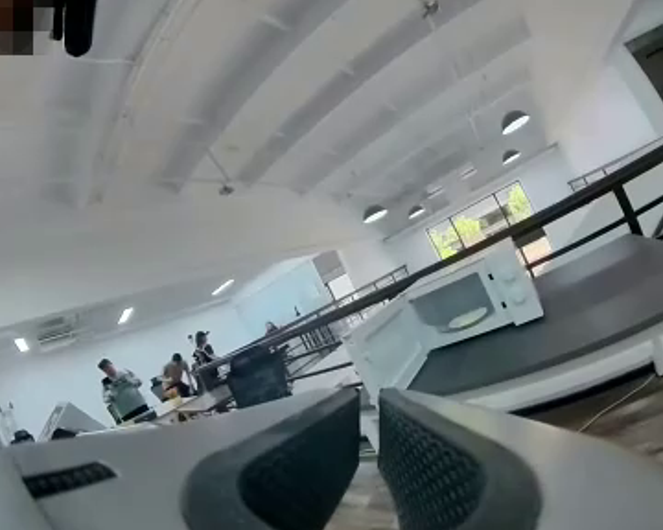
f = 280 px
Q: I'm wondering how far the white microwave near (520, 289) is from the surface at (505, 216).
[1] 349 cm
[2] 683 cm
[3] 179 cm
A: 2
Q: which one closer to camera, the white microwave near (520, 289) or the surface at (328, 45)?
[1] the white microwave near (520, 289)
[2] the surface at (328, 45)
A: 1
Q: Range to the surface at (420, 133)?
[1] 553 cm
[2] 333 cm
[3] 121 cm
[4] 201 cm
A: 1
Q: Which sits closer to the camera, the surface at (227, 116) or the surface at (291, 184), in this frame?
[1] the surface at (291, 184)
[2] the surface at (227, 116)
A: 2
